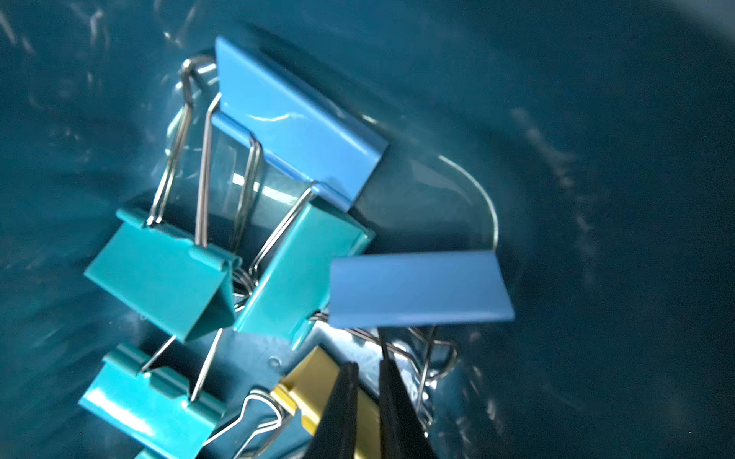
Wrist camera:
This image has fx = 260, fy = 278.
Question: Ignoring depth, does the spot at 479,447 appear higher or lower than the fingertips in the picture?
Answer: Lower.

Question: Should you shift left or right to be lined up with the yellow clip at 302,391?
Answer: left

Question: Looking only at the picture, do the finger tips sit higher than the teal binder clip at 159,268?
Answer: Nope.

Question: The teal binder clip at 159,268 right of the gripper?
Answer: Nope.

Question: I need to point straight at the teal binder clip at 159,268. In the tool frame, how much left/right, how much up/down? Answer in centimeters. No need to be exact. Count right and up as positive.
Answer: (-7, 4)

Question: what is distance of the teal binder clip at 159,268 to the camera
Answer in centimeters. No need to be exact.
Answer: 9

